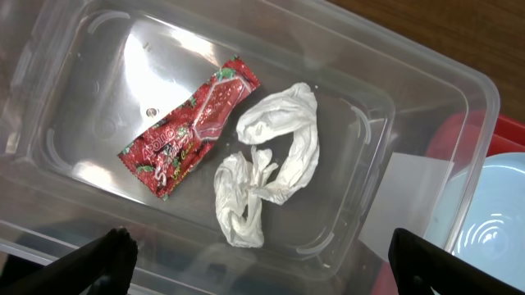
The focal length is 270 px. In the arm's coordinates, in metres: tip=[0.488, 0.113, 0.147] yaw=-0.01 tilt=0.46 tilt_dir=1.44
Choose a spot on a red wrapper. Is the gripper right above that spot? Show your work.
Red wrapper: pixel (162, 154)
Going straight down, the gripper lands at: (251, 189)
Offset right in the picture: about -0.076 m
Offset up in the picture: about 0.028 m
Picture right, in the arm's axes = (cos(yaw), sin(yaw)) = (cos(-0.01), sin(-0.01)) = (1.000, -0.010)
Picture up, in the arm's axes = (-sin(yaw), cos(yaw)) = (0.010, 1.000)
Move = offset right * picture right + offset up * picture up = -0.076 * (1.000, -0.010) + 0.028 * (0.010, 1.000) = (-0.076, 0.029) m
Target = tip + move = (0.488, 0.113) + (-0.076, 0.029) = (0.412, 0.142) m
Distance to move = sqrt((-0.076)^2 + 0.029^2) = 0.081 m
Lined up (within 0.02 m)? 0.081 >= 0.02, so no
